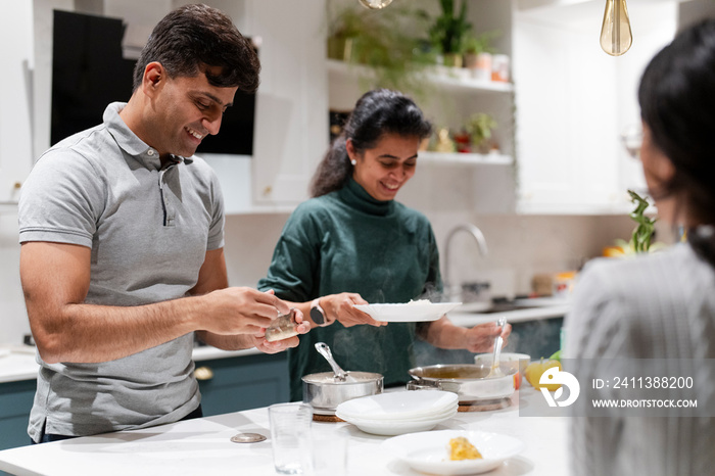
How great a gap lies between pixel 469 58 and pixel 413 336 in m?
2.43

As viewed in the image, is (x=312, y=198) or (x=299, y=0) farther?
(x=299, y=0)

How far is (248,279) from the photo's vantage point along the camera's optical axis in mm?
3592

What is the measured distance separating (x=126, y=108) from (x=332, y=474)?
101cm

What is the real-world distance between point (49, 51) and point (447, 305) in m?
2.13

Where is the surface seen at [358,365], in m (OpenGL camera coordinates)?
(0.00, -0.37, -2.08)

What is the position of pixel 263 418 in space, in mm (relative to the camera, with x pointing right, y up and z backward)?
(-224, -427, -1704)

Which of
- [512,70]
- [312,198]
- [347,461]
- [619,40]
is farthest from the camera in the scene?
[512,70]

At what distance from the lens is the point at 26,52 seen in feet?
9.04

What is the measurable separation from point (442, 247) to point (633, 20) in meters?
1.91

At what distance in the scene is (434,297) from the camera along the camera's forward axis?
88.7 inches

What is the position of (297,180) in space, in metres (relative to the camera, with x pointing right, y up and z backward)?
(-0.28, 0.27, -3.40)

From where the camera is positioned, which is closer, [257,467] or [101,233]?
[257,467]

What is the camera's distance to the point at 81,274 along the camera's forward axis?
144 centimetres

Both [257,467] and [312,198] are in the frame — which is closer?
[257,467]

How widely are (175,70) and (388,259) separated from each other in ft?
2.93

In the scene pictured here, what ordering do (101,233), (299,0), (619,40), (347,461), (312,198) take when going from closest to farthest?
(347,461) < (101,233) < (619,40) < (312,198) < (299,0)

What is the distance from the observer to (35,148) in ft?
9.01

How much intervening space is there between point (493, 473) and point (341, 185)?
125 centimetres

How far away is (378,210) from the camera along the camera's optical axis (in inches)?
88.7

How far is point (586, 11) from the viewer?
4281mm

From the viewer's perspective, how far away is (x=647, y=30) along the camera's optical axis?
470 cm

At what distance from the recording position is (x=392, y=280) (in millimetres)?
2180
